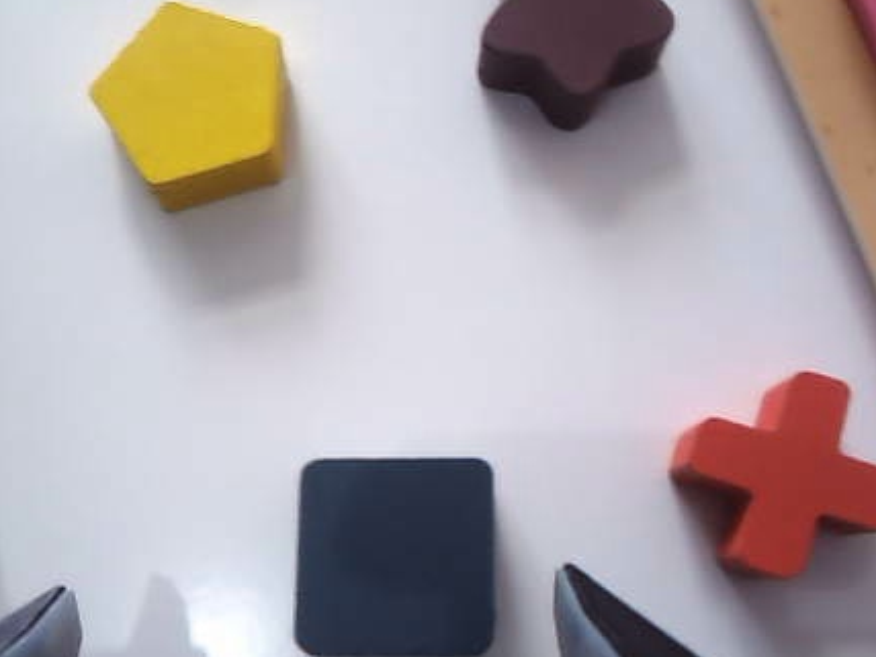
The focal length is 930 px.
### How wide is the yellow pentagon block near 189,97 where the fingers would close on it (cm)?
Roughly 3.3 centimeters.

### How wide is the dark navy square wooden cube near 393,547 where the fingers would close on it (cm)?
Roughly 3.2 centimeters.

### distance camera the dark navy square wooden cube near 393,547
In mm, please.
It's about 154 millimeters away.

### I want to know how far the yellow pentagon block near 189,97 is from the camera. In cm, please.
About 16.8 centimeters from the camera.

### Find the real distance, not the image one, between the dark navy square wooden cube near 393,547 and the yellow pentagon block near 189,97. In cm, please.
It's about 8.8 centimeters.

